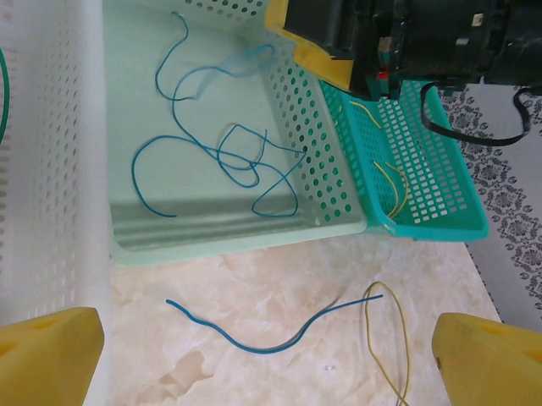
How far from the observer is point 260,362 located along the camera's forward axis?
0.312 m

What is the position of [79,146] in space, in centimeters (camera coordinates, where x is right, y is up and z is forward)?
(-10.6, 3.4, 18.8)

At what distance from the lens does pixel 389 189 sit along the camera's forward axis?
545mm

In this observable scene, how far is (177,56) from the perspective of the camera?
0.389 m

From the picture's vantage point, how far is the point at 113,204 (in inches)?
11.27

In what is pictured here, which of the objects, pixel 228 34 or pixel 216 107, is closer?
pixel 216 107

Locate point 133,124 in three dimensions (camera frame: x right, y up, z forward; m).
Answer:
(-0.129, 0.079, 0.325)

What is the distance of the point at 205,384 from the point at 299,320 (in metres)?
0.119

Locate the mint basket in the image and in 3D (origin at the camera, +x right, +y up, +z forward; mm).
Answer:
[330,169], at (73, 41, 375)

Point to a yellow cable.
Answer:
(406, 347)

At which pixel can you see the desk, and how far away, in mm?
(254, 279), 342 mm

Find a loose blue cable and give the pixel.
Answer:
(262, 351)

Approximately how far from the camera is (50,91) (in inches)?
9.37

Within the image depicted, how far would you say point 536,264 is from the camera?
622 millimetres

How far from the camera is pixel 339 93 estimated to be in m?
0.369

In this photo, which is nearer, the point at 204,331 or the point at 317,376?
the point at 204,331

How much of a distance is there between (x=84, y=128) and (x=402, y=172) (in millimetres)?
496

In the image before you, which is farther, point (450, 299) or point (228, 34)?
point (450, 299)

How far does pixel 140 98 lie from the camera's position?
0.340 meters

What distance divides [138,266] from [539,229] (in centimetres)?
71.5

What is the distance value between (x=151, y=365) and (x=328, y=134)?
287mm
